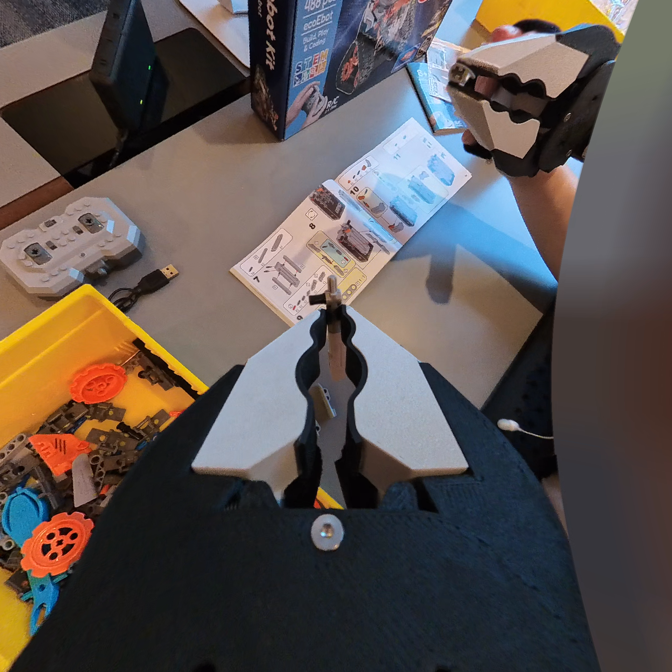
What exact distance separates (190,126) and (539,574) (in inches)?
18.30

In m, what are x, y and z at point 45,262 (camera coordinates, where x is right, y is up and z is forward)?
(-0.250, 0.063, 0.243)

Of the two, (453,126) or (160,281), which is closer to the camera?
(160,281)

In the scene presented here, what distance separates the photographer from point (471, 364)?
1.184 feet

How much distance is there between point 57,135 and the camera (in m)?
0.302

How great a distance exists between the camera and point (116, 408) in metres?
0.257

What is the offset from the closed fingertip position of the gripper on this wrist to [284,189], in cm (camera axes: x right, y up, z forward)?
(-6.4, 16.9, 19.9)

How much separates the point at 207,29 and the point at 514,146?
0.432 m

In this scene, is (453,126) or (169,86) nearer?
(169,86)

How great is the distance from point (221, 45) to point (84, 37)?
0.156 m

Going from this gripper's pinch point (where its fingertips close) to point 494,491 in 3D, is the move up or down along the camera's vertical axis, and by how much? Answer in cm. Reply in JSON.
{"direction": "down", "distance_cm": 4.7}

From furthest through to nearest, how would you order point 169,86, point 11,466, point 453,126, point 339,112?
point 453,126 > point 339,112 > point 169,86 > point 11,466

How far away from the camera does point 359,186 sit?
370 mm

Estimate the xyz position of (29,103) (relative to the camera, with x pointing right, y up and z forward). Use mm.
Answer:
(-329, 249, 302)

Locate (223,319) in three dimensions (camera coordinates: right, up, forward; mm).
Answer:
(-121, 18, 302)

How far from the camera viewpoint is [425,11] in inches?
14.44

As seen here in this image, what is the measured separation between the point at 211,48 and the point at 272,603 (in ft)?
1.819

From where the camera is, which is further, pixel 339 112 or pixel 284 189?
pixel 339 112

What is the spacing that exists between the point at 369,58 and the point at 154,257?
0.362 metres

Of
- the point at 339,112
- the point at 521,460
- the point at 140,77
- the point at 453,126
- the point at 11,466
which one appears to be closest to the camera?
the point at 521,460

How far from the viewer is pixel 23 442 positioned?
8.98 inches

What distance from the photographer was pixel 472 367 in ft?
1.182

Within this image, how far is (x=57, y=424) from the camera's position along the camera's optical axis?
242mm

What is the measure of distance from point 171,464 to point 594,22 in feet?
2.496

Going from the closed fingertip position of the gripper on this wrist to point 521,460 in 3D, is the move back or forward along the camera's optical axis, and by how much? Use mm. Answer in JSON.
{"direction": "back", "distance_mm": 87}

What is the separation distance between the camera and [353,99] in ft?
1.338

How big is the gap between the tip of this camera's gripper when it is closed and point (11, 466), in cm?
29.4
